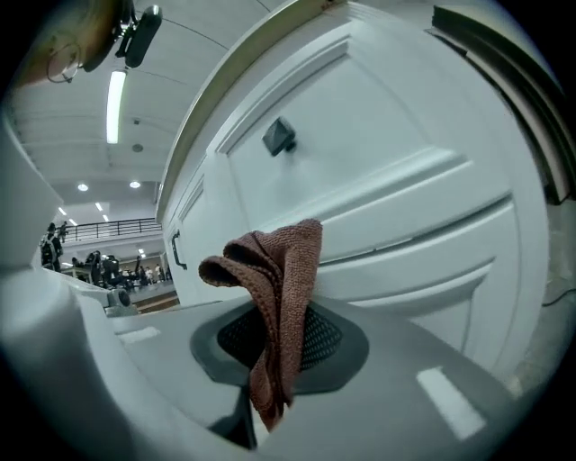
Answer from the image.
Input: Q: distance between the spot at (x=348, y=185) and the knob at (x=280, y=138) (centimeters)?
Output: 6.9
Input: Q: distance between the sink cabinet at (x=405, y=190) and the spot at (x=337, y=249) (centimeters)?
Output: 6.3
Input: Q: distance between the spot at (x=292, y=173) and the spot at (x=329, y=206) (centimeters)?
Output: 4.9
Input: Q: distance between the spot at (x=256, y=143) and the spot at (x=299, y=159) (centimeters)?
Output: 6.6
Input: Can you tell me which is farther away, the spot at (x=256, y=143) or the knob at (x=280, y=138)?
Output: spot at (x=256, y=143)
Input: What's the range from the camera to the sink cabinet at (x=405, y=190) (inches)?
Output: 2.7
